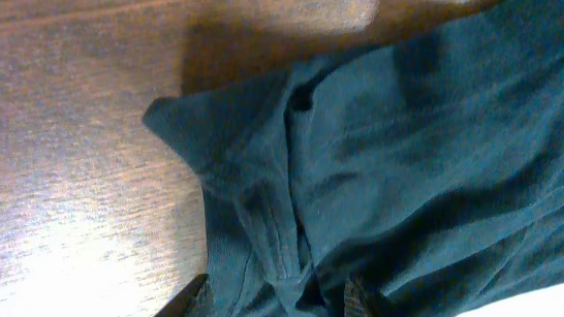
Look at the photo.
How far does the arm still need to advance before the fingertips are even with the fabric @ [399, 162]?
2.3in.
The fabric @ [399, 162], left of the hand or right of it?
Right.
